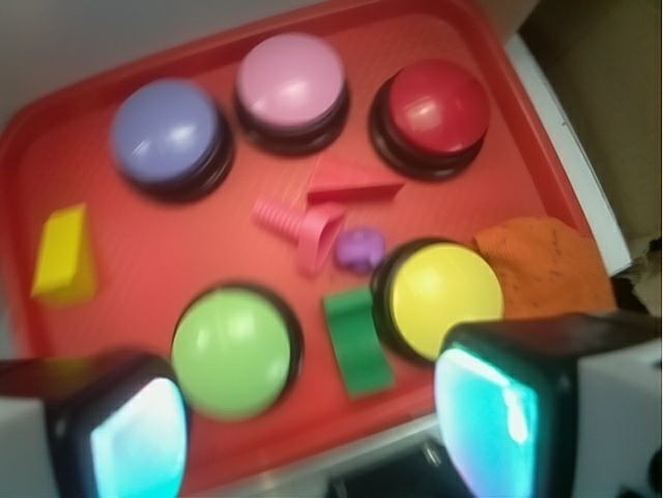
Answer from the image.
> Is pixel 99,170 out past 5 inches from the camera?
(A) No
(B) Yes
B
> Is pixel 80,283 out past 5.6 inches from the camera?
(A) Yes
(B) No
A
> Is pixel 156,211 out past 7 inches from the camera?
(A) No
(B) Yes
B
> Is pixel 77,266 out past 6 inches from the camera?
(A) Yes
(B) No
A
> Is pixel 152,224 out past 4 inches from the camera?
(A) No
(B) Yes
B
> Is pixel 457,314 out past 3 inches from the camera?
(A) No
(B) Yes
B
